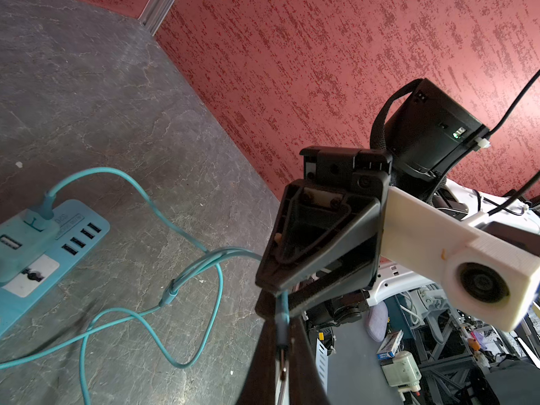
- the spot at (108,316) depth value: 25.4 centimeters.
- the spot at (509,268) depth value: 9.8 centimeters.
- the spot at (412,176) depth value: 20.5 centimeters.
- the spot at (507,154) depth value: 55.6 centimeters.
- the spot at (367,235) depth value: 13.7 centimeters.
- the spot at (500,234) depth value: 11.3 centimeters.
